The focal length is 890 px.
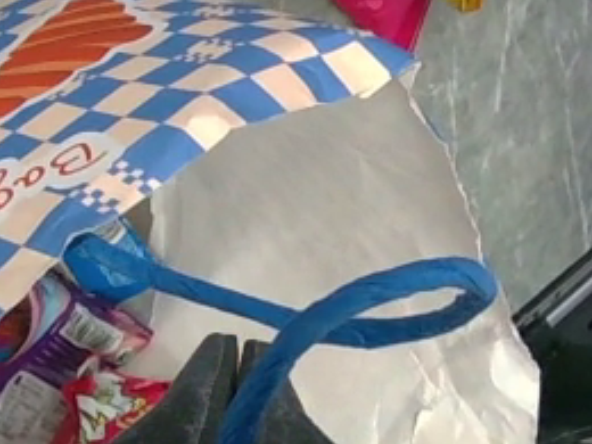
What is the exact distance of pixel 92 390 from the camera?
0.400 m

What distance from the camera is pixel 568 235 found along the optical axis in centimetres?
68.9

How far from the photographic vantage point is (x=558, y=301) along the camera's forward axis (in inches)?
26.62

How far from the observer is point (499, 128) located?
0.646 m

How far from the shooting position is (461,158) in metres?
0.624

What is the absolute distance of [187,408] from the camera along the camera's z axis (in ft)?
0.363

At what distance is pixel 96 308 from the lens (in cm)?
41.5

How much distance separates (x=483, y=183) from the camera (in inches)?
25.05

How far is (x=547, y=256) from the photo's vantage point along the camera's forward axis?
0.676 m
